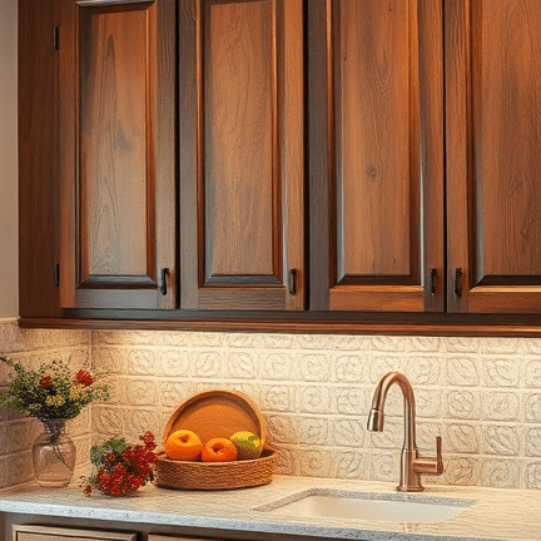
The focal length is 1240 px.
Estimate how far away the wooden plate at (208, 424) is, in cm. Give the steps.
Opposite edges: (165, 426), (265, 432)
Real size ≈ 31.5 cm
Size in the image = √((265 - 165)² + (432 - 426)²) = 100 px
Depth = focal length · real size / size in the image = 1240 · 31.5 / 100 = 390.6 cm
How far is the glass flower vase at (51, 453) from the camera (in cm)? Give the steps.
Opposite edges: (54, 419), (54, 487)
Real size ≈ 20.7 cm
Size in the image = 487 - 419 = 68 px
Depth = focal length · real size / size in the image = 1240 · 20.7 / 68 = 377.5 cm
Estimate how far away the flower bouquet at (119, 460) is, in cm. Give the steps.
Opposite edges: (90, 458), (155, 458)
Real size ≈ 18.7 cm
Size in the image = 155 - 90 = 65 px
Depth = focal length · real size / size in the image = 1240 · 18.7 / 65 = 356.7 cm
